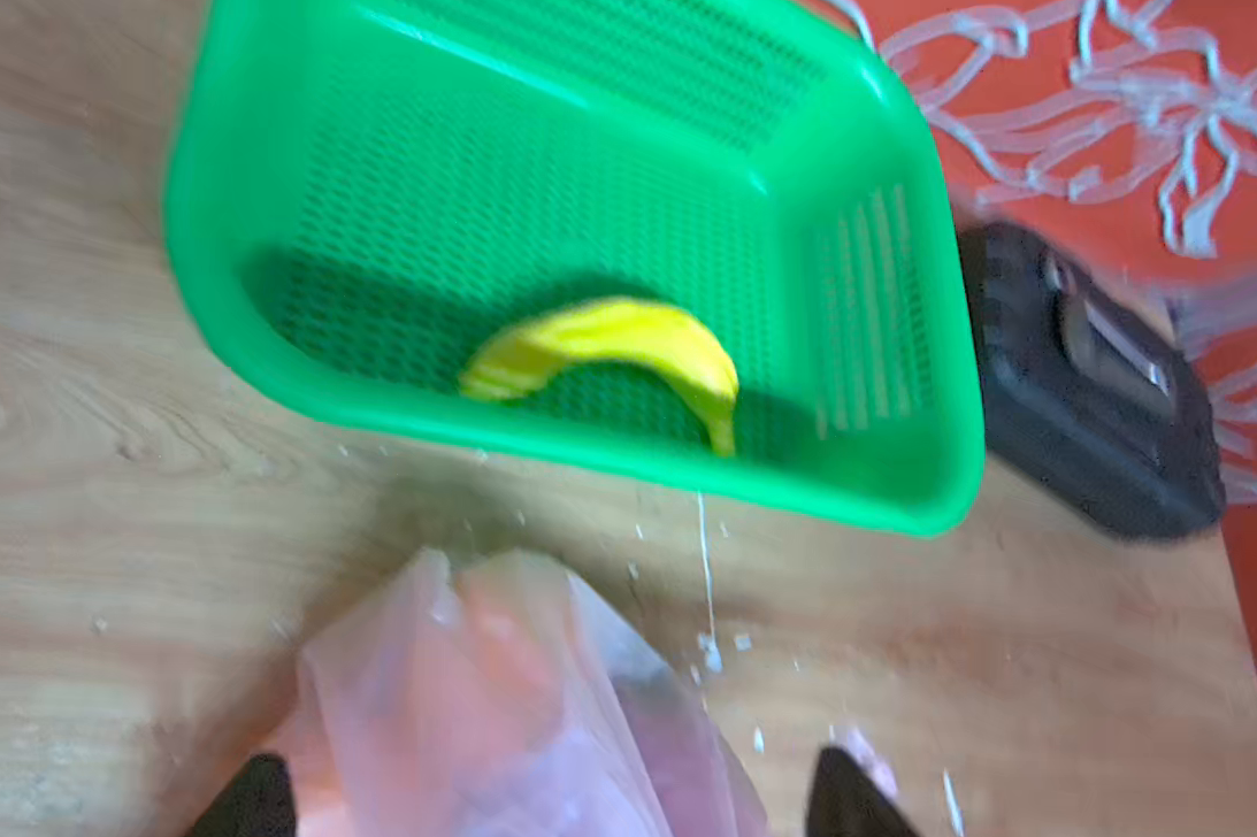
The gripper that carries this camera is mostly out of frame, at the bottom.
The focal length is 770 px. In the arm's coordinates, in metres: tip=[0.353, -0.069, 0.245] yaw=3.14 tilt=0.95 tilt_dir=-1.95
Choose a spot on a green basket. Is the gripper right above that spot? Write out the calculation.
Green basket: pixel (514, 114)
Going straight down, the gripper lands at: (244, 731)
Gap right in the image ≈ 0.104 m
Gap up in the image ≈ 0.287 m
Image right, in the arm's axes = (cos(yaw), sin(yaw)) = (cos(3.14), sin(3.14)) = (-1.000, 0.002)
Image up, in the arm's axes = (-sin(yaw), cos(yaw)) = (-0.002, -1.000)
Move = gap right × image right + gap up × image up = 0.104 × (-1.000, 0.002) + 0.287 × (-0.002, -1.000) = (-0.105, -0.287) m
New position = tip + move = (0.353, -0.069) + (-0.105, -0.287) = (0.248, -0.356) m
Length of the move = √((-0.105)² + (-0.287)²) = 0.306 m
Lined up (within 0.02 m)? 0.306 ≥ 0.02, so no
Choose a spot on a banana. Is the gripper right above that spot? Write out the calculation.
Banana: pixel (606, 330)
Going straight down, the gripper lands at: (244, 731)
Gap right in the image ≈ 0.138 m
Gap up in the image ≈ 0.160 m
Image right, in the arm's axes = (cos(yaw), sin(yaw)) = (cos(3.14), sin(3.14)) = (-1.000, 0.002)
Image up, in the arm's axes = (-sin(yaw), cos(yaw)) = (-0.002, -1.000)
Move = gap right × image right + gap up × image up = 0.138 × (-1.000, 0.002) + 0.160 × (-0.002, -1.000) = (-0.138, -0.160) m
New position = tip + move = (0.353, -0.069) + (-0.138, -0.160) = (0.215, -0.229) m
Length of the move = √((-0.138)² + (-0.160)²) = 0.211 m
Lined up (within 0.02 m)? 0.211 ≥ 0.02, so no
